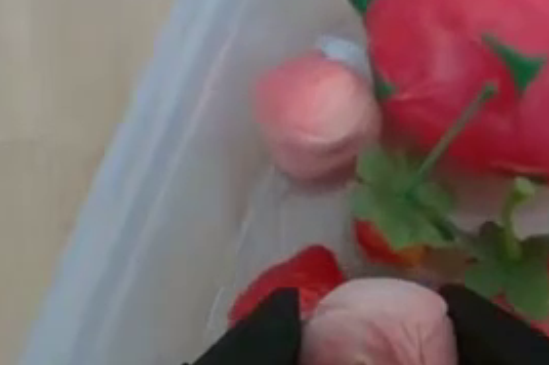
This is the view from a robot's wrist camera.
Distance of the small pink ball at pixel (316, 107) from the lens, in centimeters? 15.0 centimeters.
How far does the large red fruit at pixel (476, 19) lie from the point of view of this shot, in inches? 5.4 inches.
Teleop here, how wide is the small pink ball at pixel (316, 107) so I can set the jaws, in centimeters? 2.6 centimeters.
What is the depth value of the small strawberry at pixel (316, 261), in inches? 6.1 inches.
